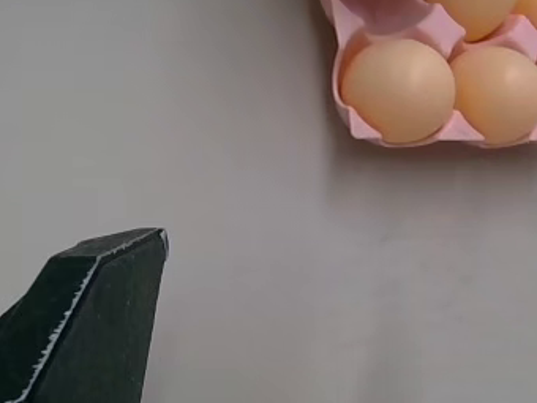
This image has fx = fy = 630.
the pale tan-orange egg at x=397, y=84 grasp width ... 39 millimeters
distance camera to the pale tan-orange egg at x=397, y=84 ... 217 millimeters
